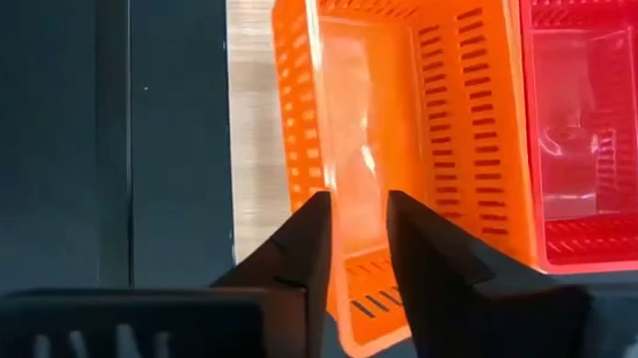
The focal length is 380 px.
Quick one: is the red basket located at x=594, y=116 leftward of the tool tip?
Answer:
no
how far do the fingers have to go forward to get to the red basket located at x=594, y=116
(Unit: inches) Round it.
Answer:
about 6 in
